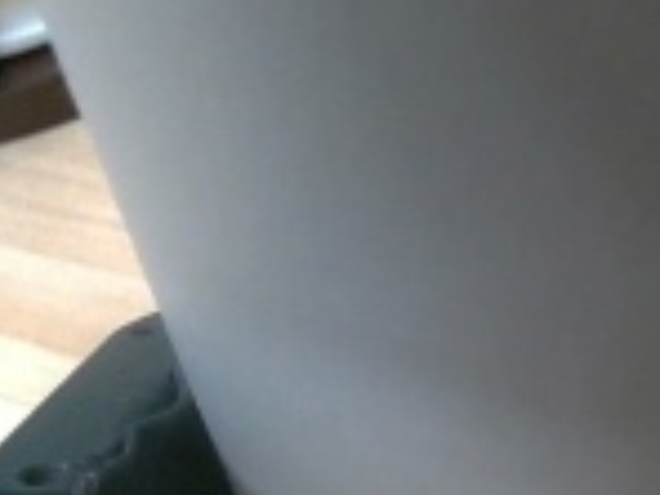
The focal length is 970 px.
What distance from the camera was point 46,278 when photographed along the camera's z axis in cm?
18.0

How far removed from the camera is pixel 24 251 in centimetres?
18.7

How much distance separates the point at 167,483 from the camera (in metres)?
0.078

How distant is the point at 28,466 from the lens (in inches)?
2.83
